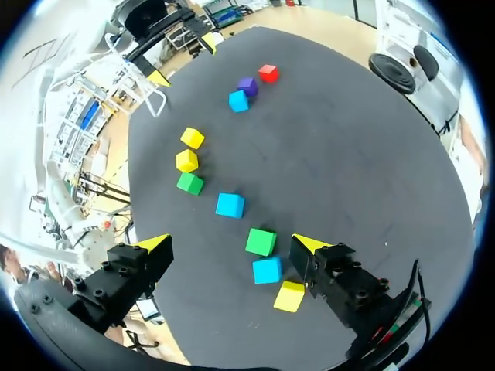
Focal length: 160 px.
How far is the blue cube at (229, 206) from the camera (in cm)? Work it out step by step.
Physical size: about 3.2 cm
Opposite edges: (228, 216), (232, 194)
Apparent size = sqrt((232 - 228)^2 + (216 - 194)^2) = 22 px
Depth = focal length * physical size / apparent size = 160 * 3.2 / 22 = 23.3 cm
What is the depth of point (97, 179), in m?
2.171
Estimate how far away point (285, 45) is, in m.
0.341
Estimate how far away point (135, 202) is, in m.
0.355
